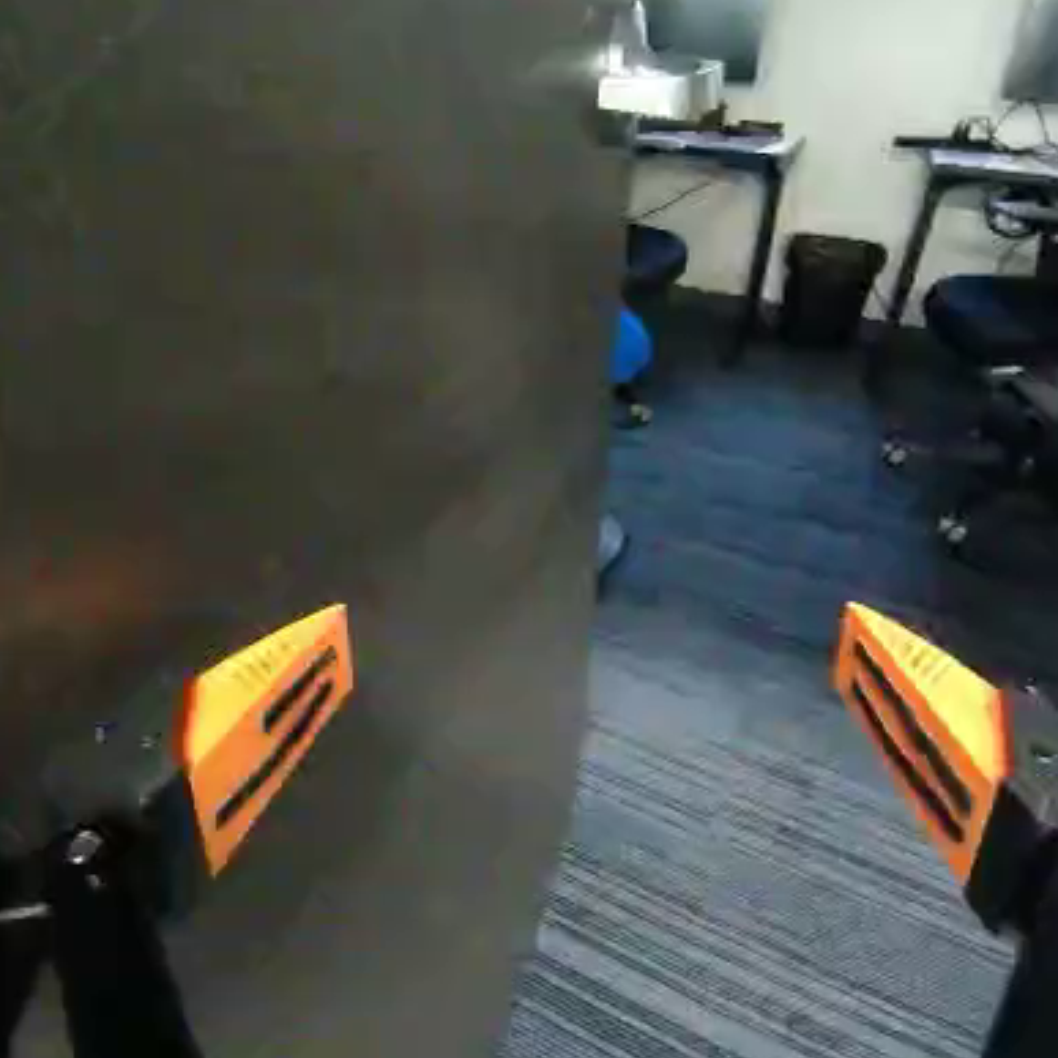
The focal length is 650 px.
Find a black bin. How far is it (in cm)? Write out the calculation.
Position in the image: (832, 272)
Edge pixels: (826, 346), (838, 240)
Size in the image = sqrt((838 - 826)^2 + (346 - 240)^2) = 107 px
Real size: about 40.3 cm
Distance = focal length * real size / size in the image = 650 * 40.3 / 107 = 244.8 cm
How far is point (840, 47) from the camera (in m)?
2.29
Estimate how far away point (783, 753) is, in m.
1.12
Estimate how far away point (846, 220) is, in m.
2.56
